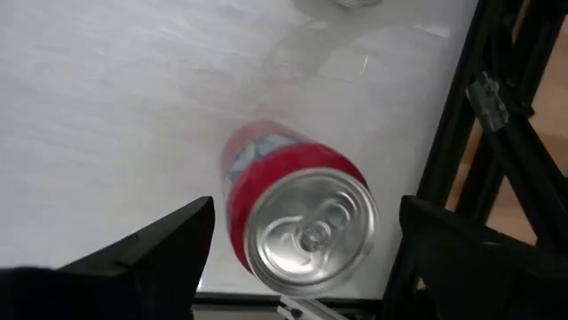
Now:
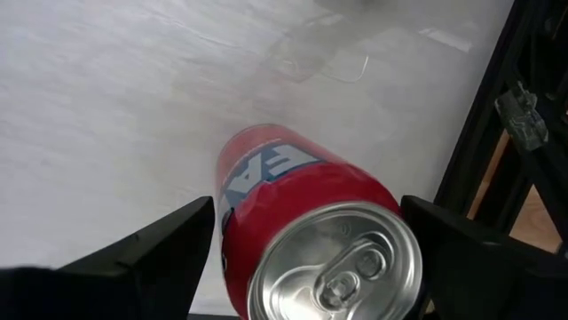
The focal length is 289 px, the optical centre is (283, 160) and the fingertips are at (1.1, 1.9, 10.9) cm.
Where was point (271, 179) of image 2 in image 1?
[260, 157]
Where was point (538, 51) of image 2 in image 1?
[499, 43]
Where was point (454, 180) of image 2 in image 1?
[435, 167]
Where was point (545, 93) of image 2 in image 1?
[506, 81]
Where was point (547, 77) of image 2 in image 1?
[507, 66]
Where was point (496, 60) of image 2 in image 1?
[465, 55]
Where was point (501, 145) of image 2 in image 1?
[476, 136]
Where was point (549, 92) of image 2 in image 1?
[510, 79]
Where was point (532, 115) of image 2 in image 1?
[495, 100]
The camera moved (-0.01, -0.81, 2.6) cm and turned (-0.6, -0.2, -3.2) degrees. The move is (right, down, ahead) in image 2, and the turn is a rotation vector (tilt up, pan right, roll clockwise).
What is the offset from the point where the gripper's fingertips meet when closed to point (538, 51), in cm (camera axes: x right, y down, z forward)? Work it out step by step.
Match in image 1: (499, 43)
Lens distortion: small
Corrected for the turn = (499, 43) rotated by (0.6, 0.2, 3.2) degrees = (508, 52)
Disparity in x = 508 - 538 = -30 px
Pixels from centre = 508 - 283 = 225 px
Depth = (focal length * move right - pixels from centre * move ahead) / disparity = (289 * (-0.01) - 225 * 2.6) / (-30) = (-2.89 - 585) / (-30) = -587.89 / (-30) = 19.6 cm
Right of the camera ≈ 17.5 cm
Down from the camera ≈ -7.5 cm
Offset = (right, down, depth) - fingertips = (17.5, -7.5, 19.6) - (1.1, 1.9, 10.9) = (16.4, -9.4, 8.7) cm
Is that point where the fingertips would close? no
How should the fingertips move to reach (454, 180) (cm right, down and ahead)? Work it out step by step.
Match in image 1: (435, 167)
Lens distortion: small
Corrected for the turn = (435, 167) rotated by (0.6, 0.2, 3.2) degrees = (436, 172)
Disparity in x = 436 - 454 = -18 px
Pixels from centre = 436 - 283 = 153 px
Depth = (focal length * move right - pixels from centre * move ahead) / disparity = (289 * (-0.01) - 153 * 2.6) / (-18) = (-2.89 - 397.8) / (-18) = -400.69 / (-18) = 22.3 cm
Right of the camera = (x - centre x) * depth / focal length = (454 - 283) * 22.3 / 289 = 13.2 cm
Down from the camera = (y - centre y) * depth / focal length = (180 - 160) * 22.3 / 289 = 1.5 cm
Offset = (right, down, depth) - fingertips = (13.2, 1.5, 22.3) - (1.1, 1.9, 10.9) = (12.1, -0.4, 11.4) cm
Is that point where the fingertips would close? no
